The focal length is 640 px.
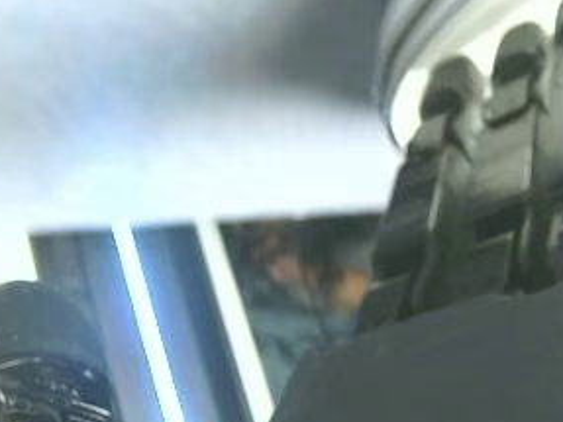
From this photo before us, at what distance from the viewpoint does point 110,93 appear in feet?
0.72

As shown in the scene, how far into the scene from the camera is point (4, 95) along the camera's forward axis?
0.21 m

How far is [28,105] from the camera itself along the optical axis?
0.22 m

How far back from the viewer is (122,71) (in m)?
0.21

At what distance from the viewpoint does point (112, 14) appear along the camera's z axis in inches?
7.25
